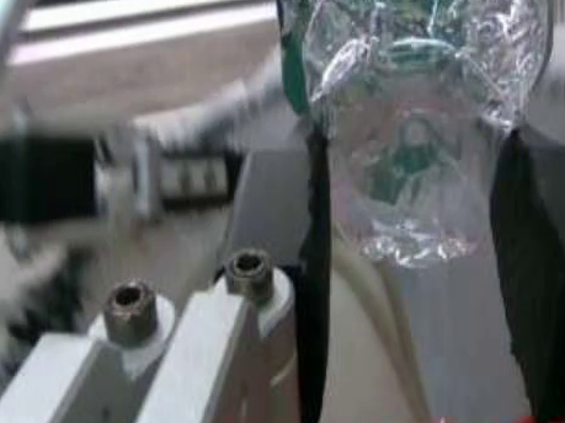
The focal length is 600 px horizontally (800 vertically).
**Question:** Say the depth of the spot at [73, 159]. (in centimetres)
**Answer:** about 19.9 cm

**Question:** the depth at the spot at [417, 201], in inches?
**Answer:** about 4.9 in

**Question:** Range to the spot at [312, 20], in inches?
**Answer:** about 4.7 in

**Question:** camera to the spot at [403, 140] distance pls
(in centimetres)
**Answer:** about 11.9 cm

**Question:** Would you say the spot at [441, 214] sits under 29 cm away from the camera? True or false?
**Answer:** true

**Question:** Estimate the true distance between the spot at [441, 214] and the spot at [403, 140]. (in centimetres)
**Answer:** about 1.6 cm

